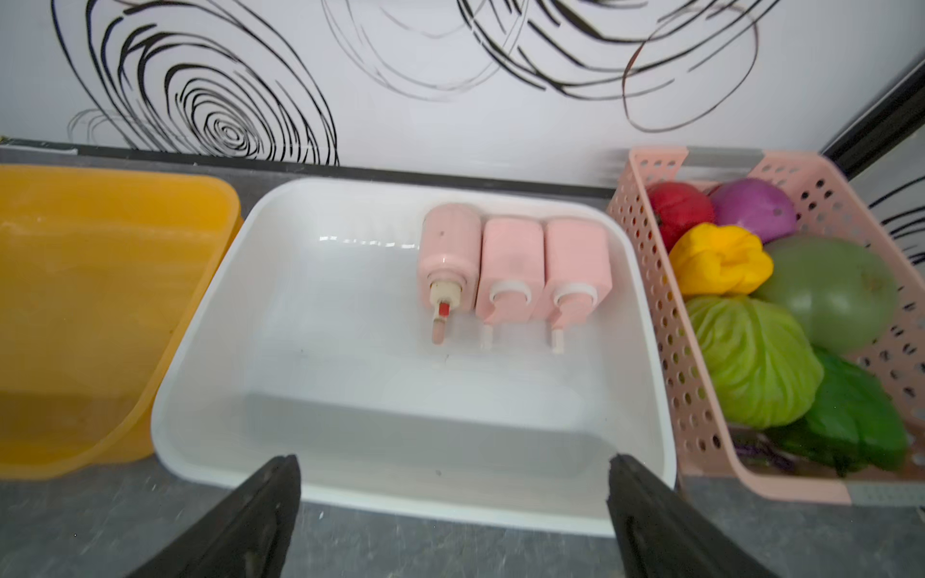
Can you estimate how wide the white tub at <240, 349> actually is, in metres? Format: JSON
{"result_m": 0.353}
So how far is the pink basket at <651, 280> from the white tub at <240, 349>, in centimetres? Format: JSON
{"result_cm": 37.1}
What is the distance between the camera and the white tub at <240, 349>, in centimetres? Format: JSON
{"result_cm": 28.4}
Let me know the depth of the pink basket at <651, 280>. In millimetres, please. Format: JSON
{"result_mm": 290}
